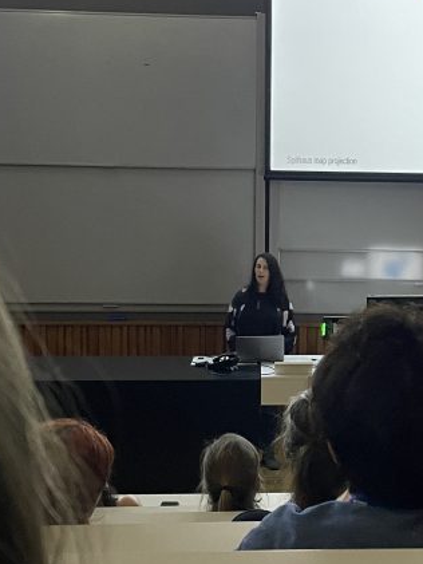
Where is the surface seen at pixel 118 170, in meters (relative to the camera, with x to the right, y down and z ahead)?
(-0.53, -0.64, 6.07)

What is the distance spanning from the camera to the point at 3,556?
0.52 metres

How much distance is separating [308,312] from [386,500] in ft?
15.6

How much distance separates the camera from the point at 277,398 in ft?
14.9

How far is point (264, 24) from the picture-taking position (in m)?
5.99

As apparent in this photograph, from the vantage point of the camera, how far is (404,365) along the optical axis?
55.6 inches

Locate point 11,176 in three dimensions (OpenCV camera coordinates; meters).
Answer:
(-1.13, -0.61, 6.11)

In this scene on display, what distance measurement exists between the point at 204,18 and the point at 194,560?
562cm

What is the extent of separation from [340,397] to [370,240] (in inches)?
184

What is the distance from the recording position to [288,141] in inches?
230

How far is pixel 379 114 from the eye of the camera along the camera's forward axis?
18.9 feet

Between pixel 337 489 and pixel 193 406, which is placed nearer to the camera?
pixel 337 489

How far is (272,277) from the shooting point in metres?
5.52

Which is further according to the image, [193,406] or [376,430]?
[193,406]

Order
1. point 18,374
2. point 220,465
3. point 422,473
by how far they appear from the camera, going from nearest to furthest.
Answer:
point 18,374 < point 422,473 < point 220,465

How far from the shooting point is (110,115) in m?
6.02

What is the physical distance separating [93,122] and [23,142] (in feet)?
1.36

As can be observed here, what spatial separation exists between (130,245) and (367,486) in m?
4.79

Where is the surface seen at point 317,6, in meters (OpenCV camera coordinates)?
(0.60, -1.54, 5.77)

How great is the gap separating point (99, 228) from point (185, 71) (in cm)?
103

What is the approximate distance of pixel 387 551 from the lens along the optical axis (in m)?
0.64

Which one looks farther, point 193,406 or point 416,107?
point 416,107

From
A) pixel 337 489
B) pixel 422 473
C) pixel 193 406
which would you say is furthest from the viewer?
pixel 193 406
